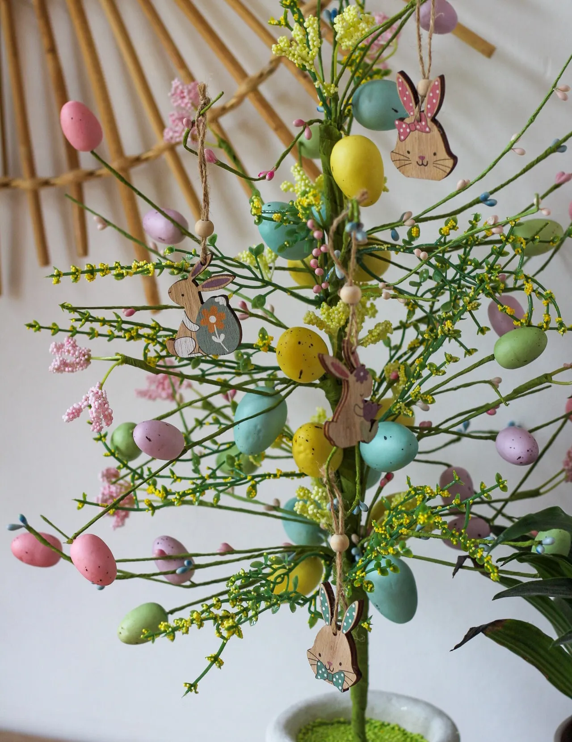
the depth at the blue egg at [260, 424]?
0.638 metres
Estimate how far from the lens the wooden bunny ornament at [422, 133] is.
0.603 metres
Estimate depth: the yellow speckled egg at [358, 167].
0.604 metres
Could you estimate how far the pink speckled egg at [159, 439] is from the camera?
0.613 metres
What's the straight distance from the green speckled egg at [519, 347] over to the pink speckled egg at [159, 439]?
0.211 metres
